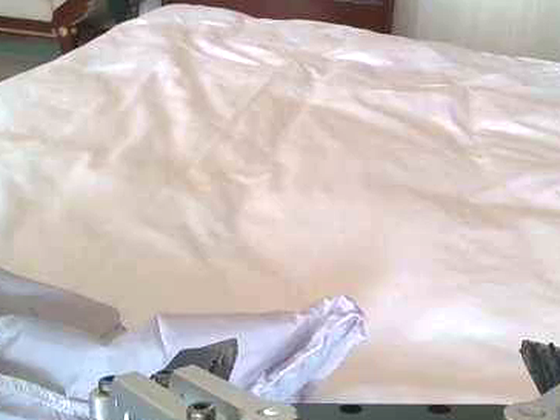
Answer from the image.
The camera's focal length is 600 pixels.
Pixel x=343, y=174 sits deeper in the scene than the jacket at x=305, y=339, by 370 mm.
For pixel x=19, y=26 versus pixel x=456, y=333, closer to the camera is pixel x=456, y=333.
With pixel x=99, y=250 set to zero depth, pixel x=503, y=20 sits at 2643 mm.
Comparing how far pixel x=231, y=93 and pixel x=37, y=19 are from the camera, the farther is pixel x=37, y=19.
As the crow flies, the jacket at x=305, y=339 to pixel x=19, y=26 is 3091 mm.
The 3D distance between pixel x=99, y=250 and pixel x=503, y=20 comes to 3193 mm.
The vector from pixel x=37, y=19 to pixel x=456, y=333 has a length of 2995 mm.
